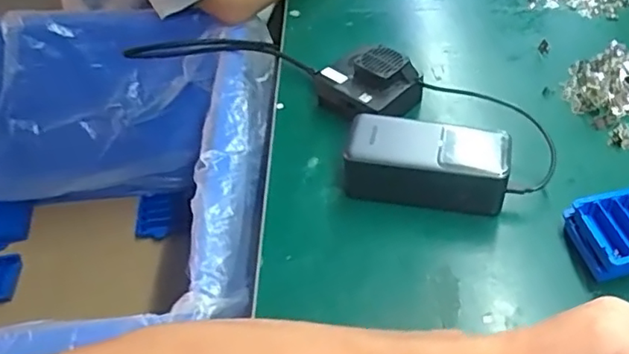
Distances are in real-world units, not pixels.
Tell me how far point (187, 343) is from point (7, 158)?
517 millimetres

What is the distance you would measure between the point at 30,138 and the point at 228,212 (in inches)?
14.46

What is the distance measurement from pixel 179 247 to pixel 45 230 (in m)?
0.173

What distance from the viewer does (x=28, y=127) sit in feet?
2.329

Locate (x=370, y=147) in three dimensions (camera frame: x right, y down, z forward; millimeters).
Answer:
(44, -22, 429)

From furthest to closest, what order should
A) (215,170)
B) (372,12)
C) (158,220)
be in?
1. (158,220)
2. (372,12)
3. (215,170)

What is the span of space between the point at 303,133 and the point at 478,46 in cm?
22.5

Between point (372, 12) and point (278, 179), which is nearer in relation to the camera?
point (278, 179)

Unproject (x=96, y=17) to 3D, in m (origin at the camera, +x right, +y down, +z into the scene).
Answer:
(-0.229, -0.174, 0.663)

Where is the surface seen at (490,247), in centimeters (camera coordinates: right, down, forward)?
(13.7, 5.6, 42.0)

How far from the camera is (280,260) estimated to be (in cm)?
43.1

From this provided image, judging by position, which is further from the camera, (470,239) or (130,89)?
(130,89)

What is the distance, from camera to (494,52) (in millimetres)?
578

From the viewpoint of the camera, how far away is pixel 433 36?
0.608m

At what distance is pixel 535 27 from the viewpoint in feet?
1.966

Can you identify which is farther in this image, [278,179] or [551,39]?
[551,39]

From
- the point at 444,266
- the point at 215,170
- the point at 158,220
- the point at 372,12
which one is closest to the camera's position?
the point at 444,266

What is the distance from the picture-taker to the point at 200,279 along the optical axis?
42.0 cm

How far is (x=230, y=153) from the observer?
506 millimetres

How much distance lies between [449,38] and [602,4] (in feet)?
0.662

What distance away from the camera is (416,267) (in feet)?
1.344

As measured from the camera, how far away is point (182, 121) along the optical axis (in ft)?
2.342

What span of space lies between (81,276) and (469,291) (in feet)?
1.909
